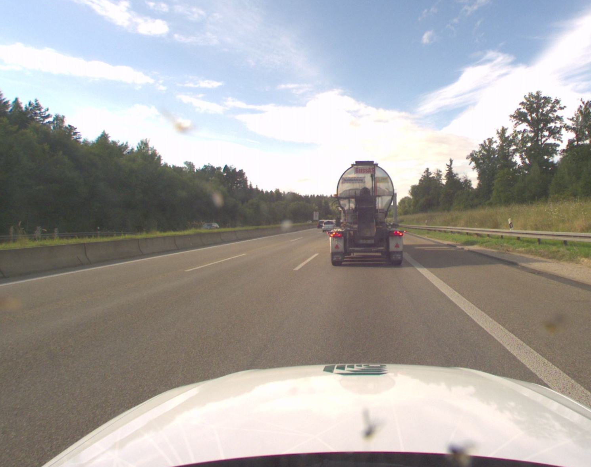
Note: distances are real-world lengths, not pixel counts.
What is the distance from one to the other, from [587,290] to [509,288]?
4.86 feet

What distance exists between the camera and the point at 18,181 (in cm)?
3854

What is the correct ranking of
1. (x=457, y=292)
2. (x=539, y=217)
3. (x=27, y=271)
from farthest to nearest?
(x=539, y=217), (x=27, y=271), (x=457, y=292)

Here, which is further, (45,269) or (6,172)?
(6,172)

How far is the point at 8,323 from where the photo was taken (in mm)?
6682

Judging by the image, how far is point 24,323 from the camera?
663 centimetres

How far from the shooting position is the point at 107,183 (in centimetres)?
5355

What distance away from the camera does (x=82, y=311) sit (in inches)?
293

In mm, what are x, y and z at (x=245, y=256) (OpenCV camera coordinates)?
(-2051, 984, 17647)

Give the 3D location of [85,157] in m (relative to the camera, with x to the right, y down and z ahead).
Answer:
(-24.11, -8.97, 49.16)

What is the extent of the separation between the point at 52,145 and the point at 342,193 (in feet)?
146

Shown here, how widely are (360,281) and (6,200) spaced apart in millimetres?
40239

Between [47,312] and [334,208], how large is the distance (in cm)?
823

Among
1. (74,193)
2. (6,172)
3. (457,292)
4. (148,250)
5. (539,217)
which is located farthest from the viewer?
(74,193)

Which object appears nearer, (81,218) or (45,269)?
(45,269)

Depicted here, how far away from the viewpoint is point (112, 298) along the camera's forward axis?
28.2 feet

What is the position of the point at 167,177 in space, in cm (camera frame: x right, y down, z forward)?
(-2025, -913, 6621)

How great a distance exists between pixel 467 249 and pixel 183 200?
192ft

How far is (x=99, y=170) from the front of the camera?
50375 mm

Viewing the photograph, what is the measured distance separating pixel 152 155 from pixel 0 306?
6197 cm

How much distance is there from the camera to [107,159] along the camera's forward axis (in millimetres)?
55264

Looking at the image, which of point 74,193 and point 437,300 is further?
point 74,193

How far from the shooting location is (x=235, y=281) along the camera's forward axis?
33.5ft
